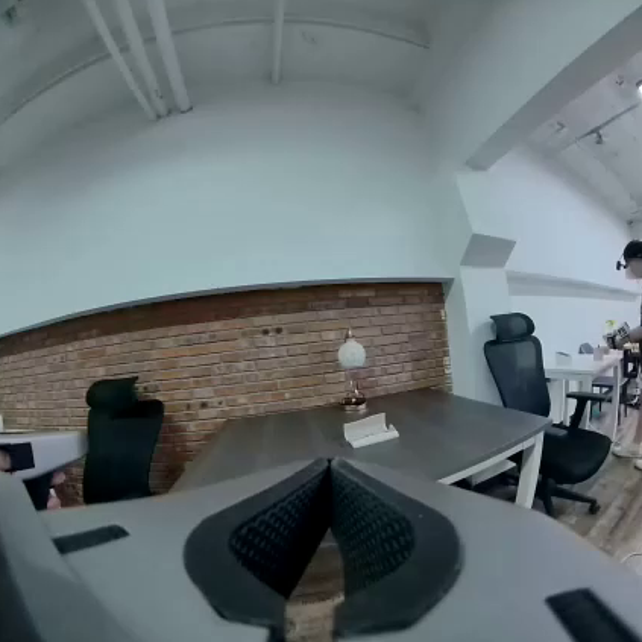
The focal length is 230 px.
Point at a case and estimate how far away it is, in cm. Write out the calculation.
Position in the image: (371, 430)
Opposite edges: (344, 438), (390, 425)
Apparent size = √((390 − 344)² + (438 − 425)²) = 48 px
Actual size ≈ 17.6 cm
Distance = focal length × actual size ÷ apparent size = 230 × 17.6 ÷ 48 = 84.3 cm
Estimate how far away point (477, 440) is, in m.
0.597
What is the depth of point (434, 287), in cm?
140.6
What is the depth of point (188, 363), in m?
1.103
